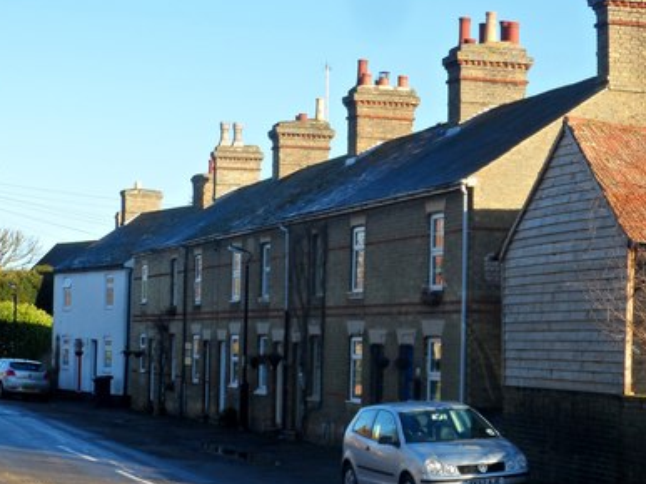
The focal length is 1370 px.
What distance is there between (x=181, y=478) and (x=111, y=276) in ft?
110

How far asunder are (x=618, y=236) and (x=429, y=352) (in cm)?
840

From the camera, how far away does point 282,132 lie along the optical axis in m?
47.3

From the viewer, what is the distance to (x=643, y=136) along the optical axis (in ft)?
75.8

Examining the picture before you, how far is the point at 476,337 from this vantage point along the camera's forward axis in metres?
26.6

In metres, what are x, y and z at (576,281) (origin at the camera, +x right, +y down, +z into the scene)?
(4.18, 0.65, 22.40)

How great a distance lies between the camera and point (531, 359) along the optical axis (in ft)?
79.3

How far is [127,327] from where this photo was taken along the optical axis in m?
56.0

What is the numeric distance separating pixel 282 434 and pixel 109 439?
178 inches

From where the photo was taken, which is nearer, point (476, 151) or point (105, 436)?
point (476, 151)

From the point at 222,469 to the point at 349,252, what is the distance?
23.8 ft

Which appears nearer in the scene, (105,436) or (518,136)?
(518,136)

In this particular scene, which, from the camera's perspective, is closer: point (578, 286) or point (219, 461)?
point (578, 286)

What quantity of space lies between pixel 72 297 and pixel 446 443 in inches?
1807

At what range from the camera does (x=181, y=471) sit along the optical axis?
89.1ft

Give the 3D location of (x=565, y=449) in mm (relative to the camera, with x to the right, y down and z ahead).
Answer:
(3918, 3364, 22078)

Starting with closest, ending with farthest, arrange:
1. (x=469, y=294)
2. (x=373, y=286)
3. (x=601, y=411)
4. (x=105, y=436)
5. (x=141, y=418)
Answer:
(x=601, y=411) → (x=469, y=294) → (x=373, y=286) → (x=105, y=436) → (x=141, y=418)

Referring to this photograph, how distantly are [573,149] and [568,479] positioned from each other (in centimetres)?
541

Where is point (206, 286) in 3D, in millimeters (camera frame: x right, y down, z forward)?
(-3834, 1449, 45184)

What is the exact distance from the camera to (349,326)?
32740 mm

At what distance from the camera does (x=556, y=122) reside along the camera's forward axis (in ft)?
89.4

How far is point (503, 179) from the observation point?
26.8 metres

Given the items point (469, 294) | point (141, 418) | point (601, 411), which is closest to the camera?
point (601, 411)
